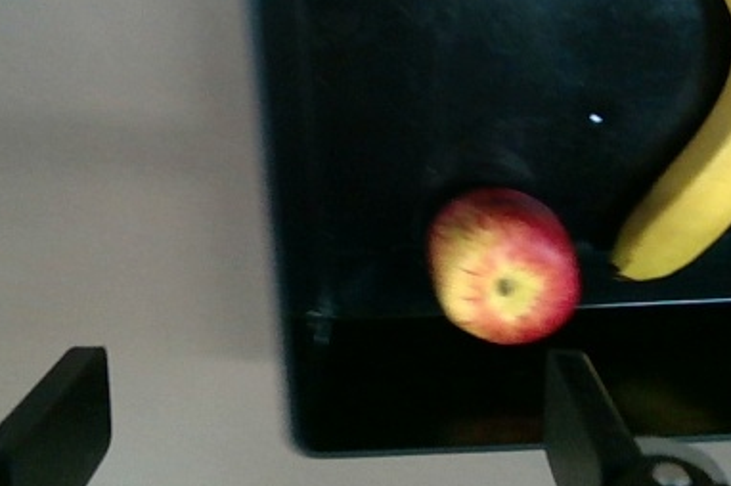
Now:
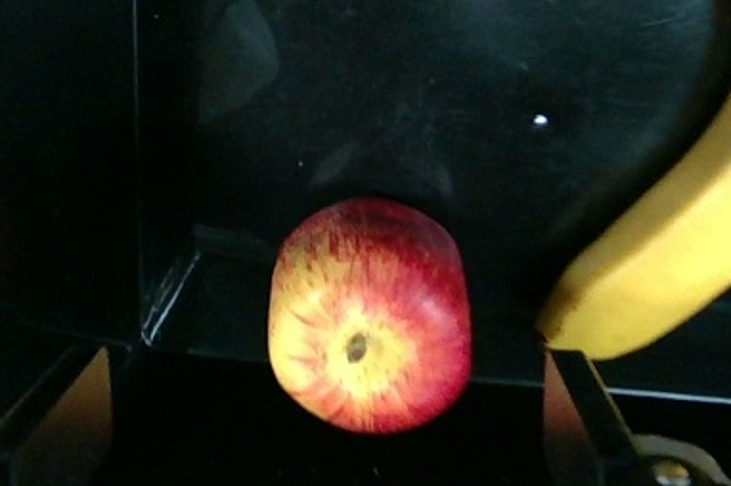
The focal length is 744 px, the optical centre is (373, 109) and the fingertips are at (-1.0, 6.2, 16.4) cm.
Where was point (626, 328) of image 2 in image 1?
[675, 252]
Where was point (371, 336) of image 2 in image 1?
[512, 278]
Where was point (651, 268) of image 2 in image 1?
[687, 210]
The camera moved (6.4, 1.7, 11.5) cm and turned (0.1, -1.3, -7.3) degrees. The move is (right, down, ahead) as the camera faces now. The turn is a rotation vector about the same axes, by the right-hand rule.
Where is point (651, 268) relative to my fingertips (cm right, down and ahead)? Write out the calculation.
Match in image 1: (687, 210)
Lens distortion: too large to triangulate
Estimated depth ≈ 24.5 cm
Right of the camera = (x − centre x) × depth / focal length = (651 − 373) × 24.5 / 744 = 9.2 cm
Down from the camera = (y − centre y) × depth / focal length = (268 − 109) × 24.5 / 744 = 5.2 cm
Offset = (right, down, depth) − fingertips = (9.2, 5.2, 24.5) − (-1.0, 6.2, 16.4) = (10.2, -1.0, 8.1) cm
Between the fingers? no
